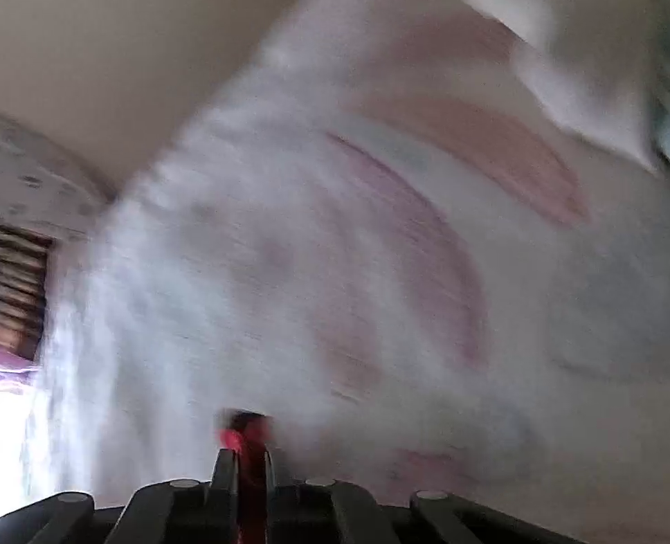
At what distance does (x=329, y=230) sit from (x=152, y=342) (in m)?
0.229

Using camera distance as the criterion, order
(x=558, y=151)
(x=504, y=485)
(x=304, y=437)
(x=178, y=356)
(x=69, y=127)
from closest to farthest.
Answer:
(x=504, y=485), (x=558, y=151), (x=304, y=437), (x=178, y=356), (x=69, y=127)

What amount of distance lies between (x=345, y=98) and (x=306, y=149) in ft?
0.111

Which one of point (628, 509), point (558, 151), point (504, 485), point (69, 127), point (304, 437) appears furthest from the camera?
point (69, 127)

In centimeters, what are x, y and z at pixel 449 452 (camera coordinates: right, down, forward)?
(3.2, 4.8, 13.1)

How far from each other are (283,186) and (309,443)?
0.447 ft

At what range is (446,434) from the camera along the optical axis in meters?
0.135

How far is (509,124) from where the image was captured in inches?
6.20

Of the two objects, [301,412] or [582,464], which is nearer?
[582,464]

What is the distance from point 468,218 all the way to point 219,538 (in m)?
0.118

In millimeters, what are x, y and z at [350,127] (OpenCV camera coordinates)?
(8, -65, 225)

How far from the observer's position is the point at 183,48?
1.167m

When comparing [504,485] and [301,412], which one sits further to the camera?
[301,412]

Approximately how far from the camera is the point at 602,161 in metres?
0.128

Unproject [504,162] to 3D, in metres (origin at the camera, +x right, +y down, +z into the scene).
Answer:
(0.054, -0.035, 0.154)

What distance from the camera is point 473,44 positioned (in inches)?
7.09

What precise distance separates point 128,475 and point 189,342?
0.407 feet

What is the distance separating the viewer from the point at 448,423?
13.6cm

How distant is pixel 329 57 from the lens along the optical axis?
25.8 cm

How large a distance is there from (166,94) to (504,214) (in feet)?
4.489

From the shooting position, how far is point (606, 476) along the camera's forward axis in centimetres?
9.6

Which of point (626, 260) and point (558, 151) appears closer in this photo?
point (626, 260)

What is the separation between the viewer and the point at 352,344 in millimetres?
180
